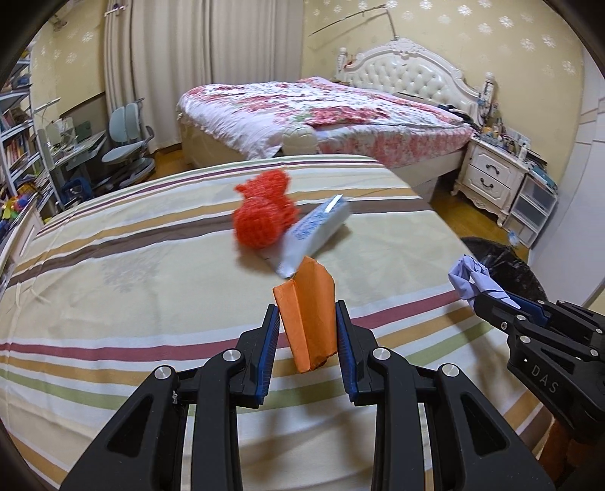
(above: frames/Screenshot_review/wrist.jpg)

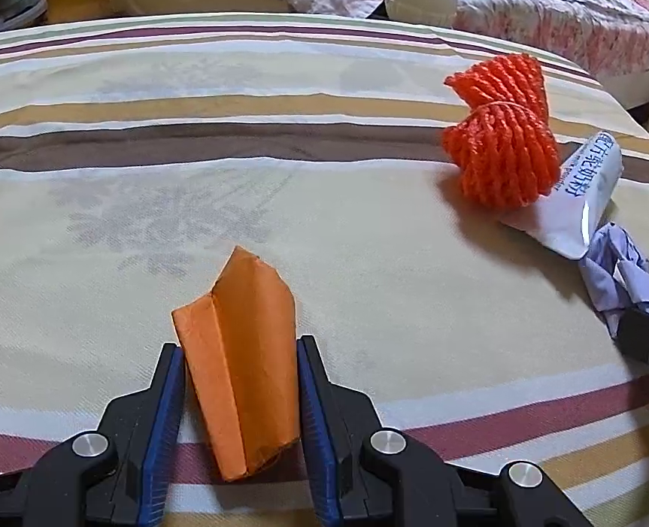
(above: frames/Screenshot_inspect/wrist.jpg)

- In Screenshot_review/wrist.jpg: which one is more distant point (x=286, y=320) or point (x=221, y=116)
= point (x=221, y=116)
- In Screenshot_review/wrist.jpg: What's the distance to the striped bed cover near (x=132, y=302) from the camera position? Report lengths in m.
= 0.161
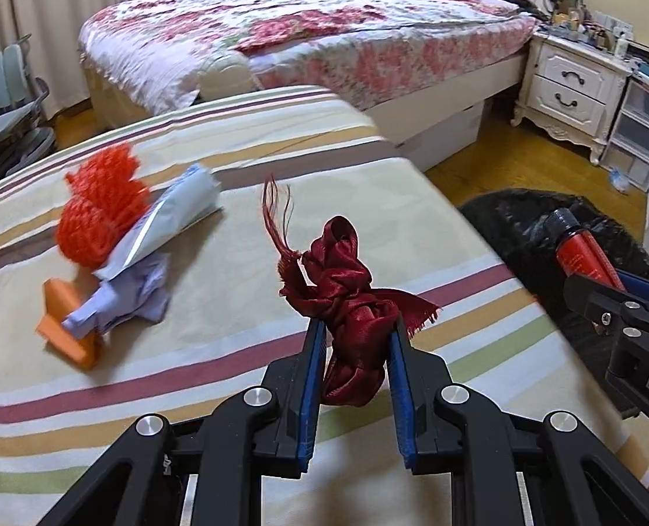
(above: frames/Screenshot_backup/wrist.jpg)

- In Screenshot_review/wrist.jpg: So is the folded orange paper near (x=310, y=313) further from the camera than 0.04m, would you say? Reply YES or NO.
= YES
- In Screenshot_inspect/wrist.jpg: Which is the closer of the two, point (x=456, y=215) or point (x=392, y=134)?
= point (x=456, y=215)
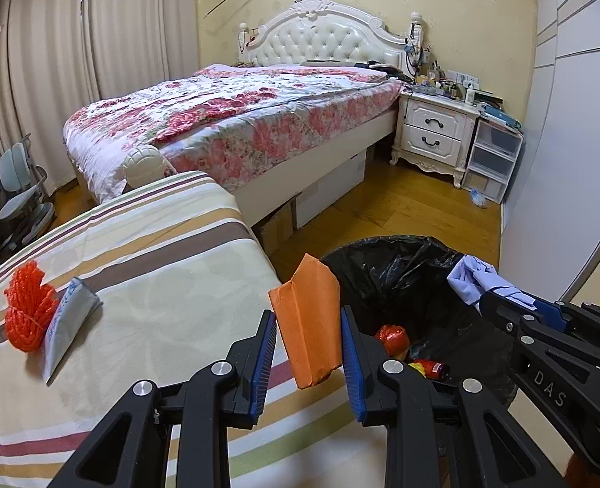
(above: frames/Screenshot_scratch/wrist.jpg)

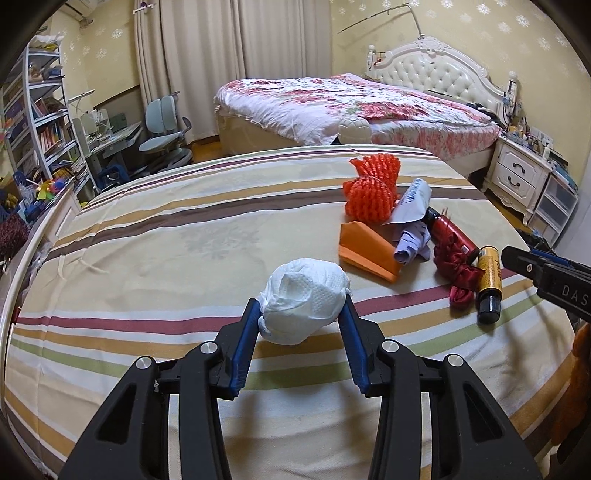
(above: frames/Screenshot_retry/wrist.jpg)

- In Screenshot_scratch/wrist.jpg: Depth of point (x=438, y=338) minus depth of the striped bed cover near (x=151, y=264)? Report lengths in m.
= 0.108
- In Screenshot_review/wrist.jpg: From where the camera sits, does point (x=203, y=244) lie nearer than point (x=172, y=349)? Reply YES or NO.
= NO
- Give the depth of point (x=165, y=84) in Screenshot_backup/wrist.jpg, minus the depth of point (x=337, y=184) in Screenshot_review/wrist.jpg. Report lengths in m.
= 0.220
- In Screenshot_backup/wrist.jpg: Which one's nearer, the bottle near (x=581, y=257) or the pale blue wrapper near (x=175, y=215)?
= bottle
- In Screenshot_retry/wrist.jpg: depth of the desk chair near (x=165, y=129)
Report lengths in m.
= 1.780
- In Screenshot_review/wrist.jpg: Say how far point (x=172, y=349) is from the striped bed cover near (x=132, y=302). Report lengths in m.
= 0.068
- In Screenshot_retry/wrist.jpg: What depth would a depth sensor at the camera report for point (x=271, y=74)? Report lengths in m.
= 2.167
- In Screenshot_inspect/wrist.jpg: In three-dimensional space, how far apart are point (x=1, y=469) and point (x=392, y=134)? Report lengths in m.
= 0.216
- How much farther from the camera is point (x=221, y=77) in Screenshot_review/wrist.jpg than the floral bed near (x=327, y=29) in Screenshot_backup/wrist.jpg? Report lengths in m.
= 1.315
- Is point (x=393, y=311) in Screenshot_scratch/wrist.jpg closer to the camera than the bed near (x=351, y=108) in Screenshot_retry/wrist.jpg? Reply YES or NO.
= YES
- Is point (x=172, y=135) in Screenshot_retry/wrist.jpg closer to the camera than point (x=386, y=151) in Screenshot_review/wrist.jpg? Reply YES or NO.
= NO
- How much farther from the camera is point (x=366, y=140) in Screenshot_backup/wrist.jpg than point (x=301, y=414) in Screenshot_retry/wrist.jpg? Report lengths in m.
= 0.187
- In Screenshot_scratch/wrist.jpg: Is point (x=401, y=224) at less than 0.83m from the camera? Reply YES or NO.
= NO
